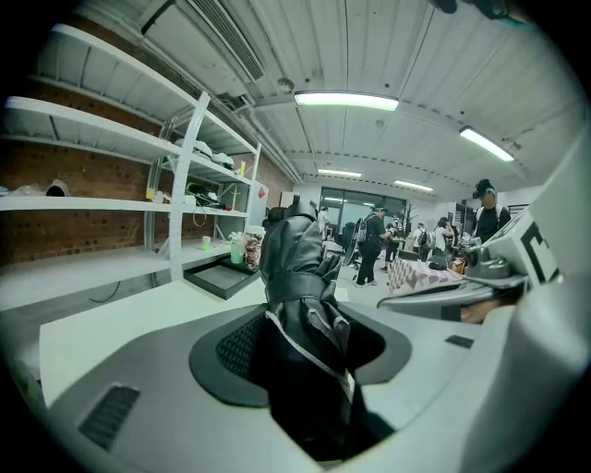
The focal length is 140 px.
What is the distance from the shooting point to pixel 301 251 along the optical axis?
11.1 cm

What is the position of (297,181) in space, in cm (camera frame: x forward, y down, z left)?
(471.5, -187.7, -3.5)

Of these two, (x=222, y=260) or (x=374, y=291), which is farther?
(x=374, y=291)

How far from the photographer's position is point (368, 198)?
462.6cm

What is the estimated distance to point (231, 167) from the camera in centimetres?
138.3

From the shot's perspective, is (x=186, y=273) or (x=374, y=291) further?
(x=374, y=291)

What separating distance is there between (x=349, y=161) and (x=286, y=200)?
2.13 meters

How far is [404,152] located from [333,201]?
284.4 centimetres

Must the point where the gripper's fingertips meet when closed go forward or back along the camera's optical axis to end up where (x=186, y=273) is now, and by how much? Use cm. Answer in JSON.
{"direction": "forward", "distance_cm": 30.7}

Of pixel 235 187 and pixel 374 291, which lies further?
pixel 374 291

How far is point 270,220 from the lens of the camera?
1700mm

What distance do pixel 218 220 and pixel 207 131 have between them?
1.22 m

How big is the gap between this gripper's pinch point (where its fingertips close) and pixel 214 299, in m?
0.39

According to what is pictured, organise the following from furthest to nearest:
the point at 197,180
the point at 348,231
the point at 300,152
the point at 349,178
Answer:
the point at 349,178, the point at 348,231, the point at 300,152, the point at 197,180

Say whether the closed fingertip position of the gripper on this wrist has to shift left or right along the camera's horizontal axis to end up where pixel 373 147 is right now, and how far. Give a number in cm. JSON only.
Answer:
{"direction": "right", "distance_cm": 166.8}

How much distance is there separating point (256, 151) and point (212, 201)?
0.93 metres

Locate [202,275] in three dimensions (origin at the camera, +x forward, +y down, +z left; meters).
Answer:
(0.475, 0.162, 0.370)

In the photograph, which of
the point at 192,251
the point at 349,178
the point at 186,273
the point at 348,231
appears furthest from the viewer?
the point at 349,178

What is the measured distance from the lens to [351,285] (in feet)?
8.23

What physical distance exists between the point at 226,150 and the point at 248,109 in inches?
28.15

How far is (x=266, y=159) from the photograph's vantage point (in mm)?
3167

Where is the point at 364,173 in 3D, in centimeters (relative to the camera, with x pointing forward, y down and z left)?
(401.6, -198.6, -217.4)

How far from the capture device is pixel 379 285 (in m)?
2.56

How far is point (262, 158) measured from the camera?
2.99 meters

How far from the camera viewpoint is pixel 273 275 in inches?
4.17

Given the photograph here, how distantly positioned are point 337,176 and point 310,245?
5.31 meters

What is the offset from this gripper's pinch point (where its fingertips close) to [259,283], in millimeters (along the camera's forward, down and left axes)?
(418, 140, 159)
